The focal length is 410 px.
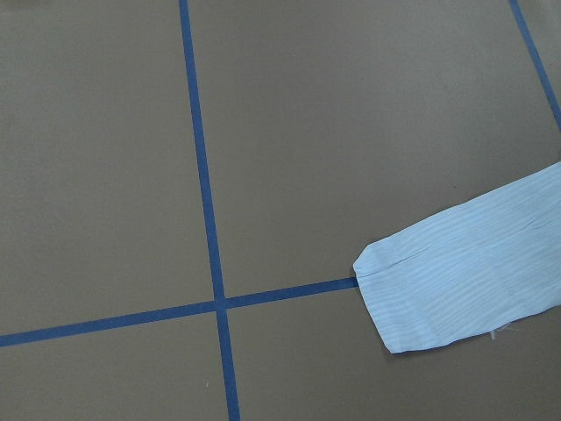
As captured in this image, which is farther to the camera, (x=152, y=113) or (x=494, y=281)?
(x=152, y=113)

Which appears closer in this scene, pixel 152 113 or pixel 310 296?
pixel 310 296

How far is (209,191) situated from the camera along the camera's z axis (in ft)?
1.367

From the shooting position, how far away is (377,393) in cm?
37.3

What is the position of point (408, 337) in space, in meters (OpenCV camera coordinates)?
(0.121, 0.117, 0.384)

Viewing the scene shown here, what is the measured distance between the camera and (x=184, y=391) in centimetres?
36.6

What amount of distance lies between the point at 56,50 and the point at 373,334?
45.4 cm

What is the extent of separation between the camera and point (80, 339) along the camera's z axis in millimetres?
374

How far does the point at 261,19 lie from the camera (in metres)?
0.475

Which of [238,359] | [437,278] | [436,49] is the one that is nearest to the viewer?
[238,359]

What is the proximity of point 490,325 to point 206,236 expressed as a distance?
288 millimetres

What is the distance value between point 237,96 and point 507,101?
0.998 ft

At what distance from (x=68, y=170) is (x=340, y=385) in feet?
1.117

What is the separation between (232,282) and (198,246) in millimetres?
50

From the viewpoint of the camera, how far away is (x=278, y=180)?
16.66 inches

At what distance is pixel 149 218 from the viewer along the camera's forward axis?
40.7cm

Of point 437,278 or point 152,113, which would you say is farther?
point 152,113

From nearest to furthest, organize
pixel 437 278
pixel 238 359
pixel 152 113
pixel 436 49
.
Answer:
pixel 238 359 < pixel 437 278 < pixel 152 113 < pixel 436 49

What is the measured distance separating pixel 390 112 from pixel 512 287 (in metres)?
0.218

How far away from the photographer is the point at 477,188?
43.1 cm

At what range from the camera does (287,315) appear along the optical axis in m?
0.388

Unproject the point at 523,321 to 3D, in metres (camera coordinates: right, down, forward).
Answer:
(0.236, 0.106, 0.396)

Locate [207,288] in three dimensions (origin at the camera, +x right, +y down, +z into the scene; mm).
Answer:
(-71, 72, 391)
